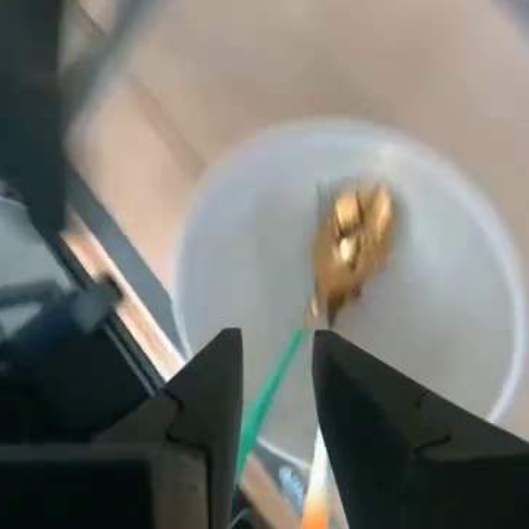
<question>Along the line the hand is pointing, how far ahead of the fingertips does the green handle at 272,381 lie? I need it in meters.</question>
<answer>0.161 m.</answer>
